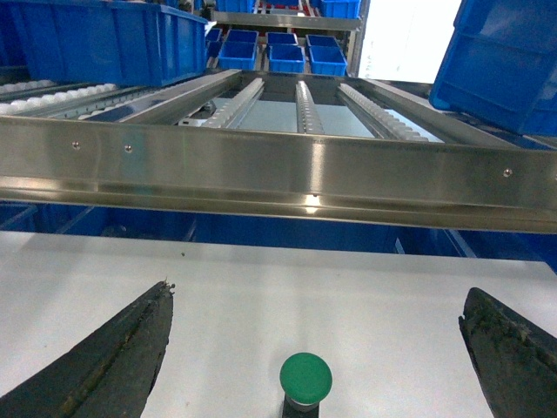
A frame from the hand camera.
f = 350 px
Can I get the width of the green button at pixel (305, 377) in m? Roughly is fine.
0.04 meters
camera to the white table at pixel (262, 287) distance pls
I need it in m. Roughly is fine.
0.42 meters
